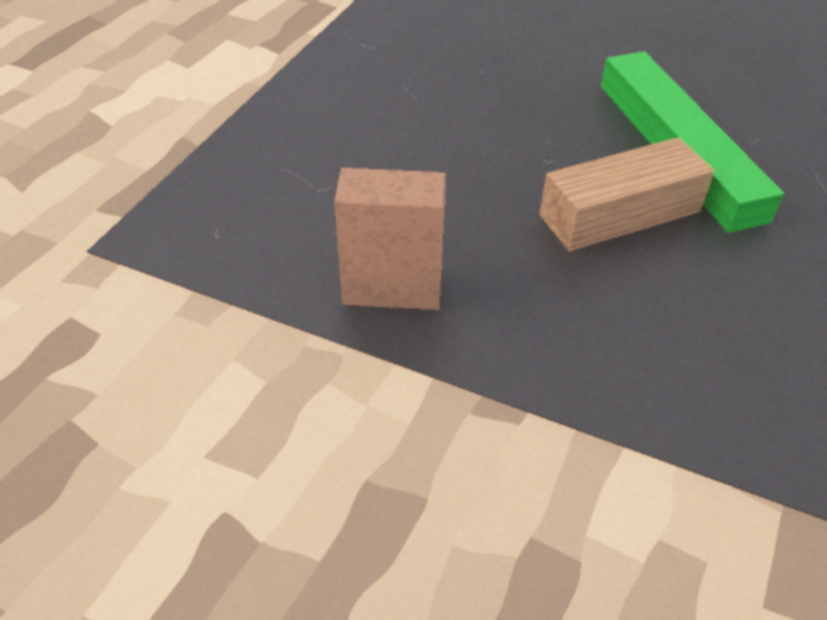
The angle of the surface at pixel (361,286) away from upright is 0°.
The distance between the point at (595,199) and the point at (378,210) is 4.0 inches.
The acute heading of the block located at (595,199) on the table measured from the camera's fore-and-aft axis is 66°.
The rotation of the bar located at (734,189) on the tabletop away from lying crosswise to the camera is 72°.
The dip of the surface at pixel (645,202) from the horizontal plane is 90°.
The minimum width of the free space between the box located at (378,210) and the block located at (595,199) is 2.3 inches.
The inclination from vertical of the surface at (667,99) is 90°.
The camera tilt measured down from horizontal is 47°.
